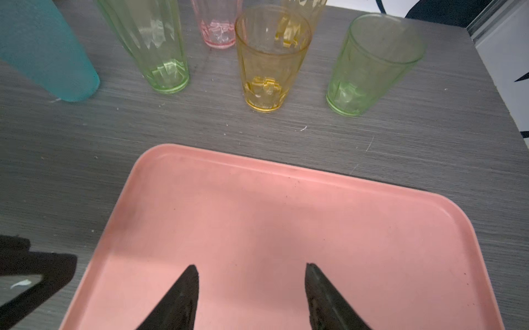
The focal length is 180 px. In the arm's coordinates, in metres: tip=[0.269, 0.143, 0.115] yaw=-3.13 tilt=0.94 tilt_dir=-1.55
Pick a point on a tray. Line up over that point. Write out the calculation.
Tray: pixel (286, 217)
Where the gripper would land: (252, 268)
Error right in the picture ≈ 0.037 m
Error up in the picture ≈ 0.046 m
Picture right, in the arm's axes = (cos(yaw), sin(yaw)) = (cos(-3.13), sin(-3.13)) = (-1.000, -0.012)
Picture up, in the arm's axes = (-sin(yaw), cos(yaw)) = (0.012, -1.000)
Move = error right × picture right + error up × picture up = 0.037 × (-1.000, -0.012) + 0.046 × (0.012, -1.000) = (-0.036, -0.046) m
Goal = tip + move = (0.269, 0.143) + (-0.036, -0.046) = (0.233, 0.097) m
Distance to move = √((-0.036)² + (-0.046)²) = 0.058 m
Lined up before the move (within 0.02 m)? 0.058 ≥ 0.02, so no
